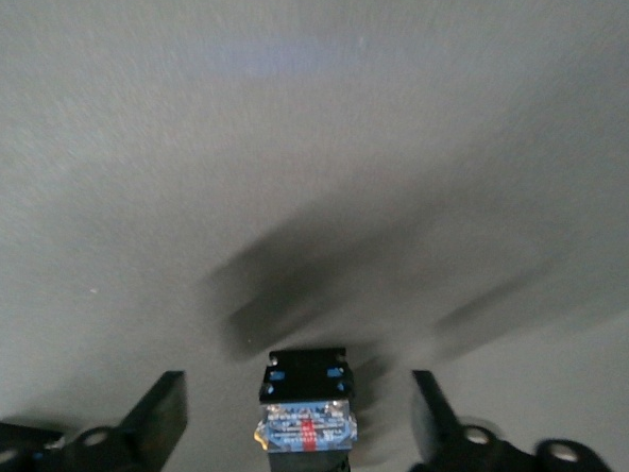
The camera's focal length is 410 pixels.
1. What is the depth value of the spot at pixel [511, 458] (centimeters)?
10.2 cm
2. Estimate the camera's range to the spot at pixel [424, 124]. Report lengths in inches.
5.2 in
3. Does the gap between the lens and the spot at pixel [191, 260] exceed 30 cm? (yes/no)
No
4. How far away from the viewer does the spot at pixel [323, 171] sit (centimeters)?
13.9 cm
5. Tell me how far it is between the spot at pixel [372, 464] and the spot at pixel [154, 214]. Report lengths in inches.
6.2 in
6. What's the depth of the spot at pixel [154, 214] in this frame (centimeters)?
14.6 cm
